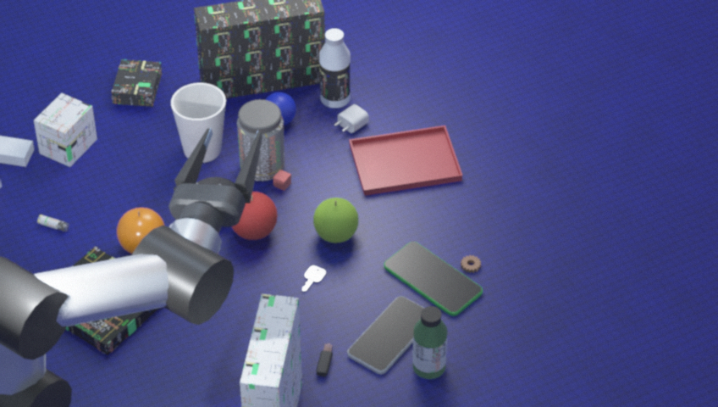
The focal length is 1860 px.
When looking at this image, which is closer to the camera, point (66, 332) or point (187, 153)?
point (66, 332)

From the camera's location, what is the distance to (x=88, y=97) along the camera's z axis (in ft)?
10.550

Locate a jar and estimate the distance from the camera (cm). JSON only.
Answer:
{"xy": [272, 133], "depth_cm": 300.0}

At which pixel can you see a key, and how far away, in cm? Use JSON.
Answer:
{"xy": [313, 276], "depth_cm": 292.2}

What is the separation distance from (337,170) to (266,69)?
0.233 m

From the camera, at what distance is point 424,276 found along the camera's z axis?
9.563 feet

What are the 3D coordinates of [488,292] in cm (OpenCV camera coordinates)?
(20.3, 14.0, 290.2)

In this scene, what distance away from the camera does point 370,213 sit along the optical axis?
302.2 cm

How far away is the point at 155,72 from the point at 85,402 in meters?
0.699

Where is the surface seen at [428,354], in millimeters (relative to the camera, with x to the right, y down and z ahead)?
(103, 222, 2742)

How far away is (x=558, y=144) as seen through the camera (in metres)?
3.132

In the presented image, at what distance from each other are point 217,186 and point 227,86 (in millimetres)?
612

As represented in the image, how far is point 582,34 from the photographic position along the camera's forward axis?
10.916ft

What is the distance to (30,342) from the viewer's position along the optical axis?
7.862 ft

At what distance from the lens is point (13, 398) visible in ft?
8.120

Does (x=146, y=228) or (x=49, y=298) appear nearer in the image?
(x=49, y=298)

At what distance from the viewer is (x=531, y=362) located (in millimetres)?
2806

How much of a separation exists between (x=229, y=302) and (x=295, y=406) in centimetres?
23.9

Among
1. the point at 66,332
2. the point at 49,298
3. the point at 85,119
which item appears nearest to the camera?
the point at 49,298
